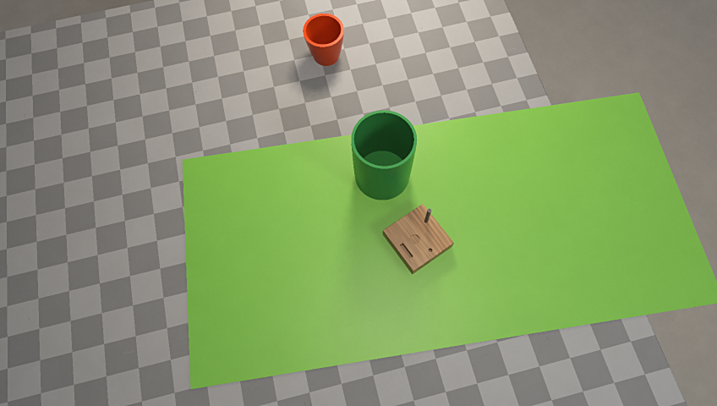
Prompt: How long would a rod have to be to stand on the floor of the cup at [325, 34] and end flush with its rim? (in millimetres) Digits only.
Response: 57

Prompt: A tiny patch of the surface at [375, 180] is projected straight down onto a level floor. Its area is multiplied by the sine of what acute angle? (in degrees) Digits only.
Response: 1

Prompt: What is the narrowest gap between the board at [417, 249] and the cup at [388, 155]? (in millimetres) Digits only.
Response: 34

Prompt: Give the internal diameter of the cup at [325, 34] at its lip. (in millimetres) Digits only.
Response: 53

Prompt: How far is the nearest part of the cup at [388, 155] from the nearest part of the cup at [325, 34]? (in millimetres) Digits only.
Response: 156

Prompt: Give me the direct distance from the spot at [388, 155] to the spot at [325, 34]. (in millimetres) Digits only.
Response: 226

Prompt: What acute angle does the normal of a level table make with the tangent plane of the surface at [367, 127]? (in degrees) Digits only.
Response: 0

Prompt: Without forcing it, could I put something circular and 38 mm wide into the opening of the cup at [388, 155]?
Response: Yes.

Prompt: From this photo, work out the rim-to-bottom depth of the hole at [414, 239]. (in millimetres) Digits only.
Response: 3

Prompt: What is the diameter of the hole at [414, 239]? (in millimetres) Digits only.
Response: 13

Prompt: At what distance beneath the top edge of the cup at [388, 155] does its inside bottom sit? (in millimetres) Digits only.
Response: 105

